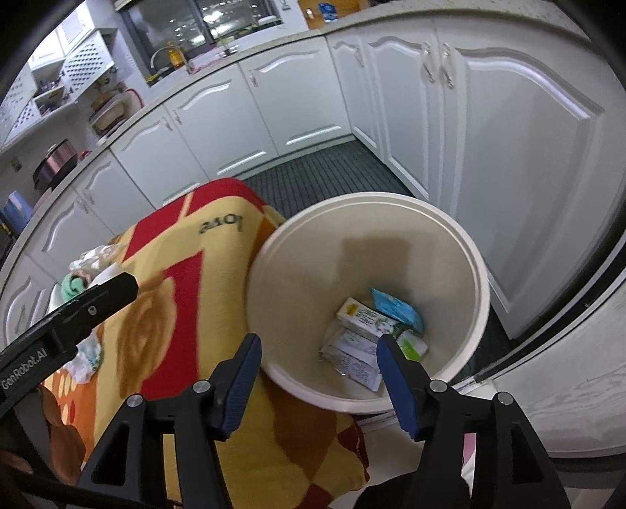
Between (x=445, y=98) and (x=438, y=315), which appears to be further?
(x=445, y=98)

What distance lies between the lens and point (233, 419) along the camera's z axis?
71 millimetres

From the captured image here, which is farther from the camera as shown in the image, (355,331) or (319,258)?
(355,331)

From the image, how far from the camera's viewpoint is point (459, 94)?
32.6 centimetres

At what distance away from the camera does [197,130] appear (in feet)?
3.428

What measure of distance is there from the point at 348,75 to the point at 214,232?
1110 mm

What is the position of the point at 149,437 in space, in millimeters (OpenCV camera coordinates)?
(-53, 50, 50)

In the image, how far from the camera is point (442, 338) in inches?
13.28

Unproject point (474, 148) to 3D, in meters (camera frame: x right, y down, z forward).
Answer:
(0.346, -0.282, 0.386)

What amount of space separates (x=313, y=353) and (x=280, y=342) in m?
0.151

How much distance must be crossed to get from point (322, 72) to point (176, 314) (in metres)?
1.357

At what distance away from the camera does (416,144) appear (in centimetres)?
64.1

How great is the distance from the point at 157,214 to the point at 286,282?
0.824 feet

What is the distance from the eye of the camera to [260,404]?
0.577 ft

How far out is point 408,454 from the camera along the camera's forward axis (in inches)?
17.47

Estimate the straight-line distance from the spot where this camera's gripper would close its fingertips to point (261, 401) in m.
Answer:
0.095

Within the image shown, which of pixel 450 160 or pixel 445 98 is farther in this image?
pixel 450 160

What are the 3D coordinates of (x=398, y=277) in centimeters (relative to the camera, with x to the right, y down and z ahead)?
(14.0, -0.2, 39.2)

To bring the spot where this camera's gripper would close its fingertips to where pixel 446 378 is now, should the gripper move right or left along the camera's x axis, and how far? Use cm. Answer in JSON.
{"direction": "right", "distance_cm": 10.4}

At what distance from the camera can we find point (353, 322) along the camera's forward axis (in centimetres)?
43.7

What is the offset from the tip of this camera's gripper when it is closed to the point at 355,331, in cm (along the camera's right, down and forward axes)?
(7.4, 6.3, 31.2)

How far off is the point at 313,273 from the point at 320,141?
121.4cm

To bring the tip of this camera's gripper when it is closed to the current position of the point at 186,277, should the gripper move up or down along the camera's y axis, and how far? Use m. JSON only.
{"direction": "up", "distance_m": 0.037}

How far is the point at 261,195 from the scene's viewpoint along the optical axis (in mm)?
1216

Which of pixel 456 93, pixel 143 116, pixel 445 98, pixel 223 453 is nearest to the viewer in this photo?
pixel 223 453

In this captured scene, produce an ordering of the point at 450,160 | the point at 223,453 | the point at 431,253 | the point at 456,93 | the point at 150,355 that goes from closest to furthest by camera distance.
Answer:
the point at 223,453
the point at 150,355
the point at 431,253
the point at 456,93
the point at 450,160

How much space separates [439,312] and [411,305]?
0.082 metres
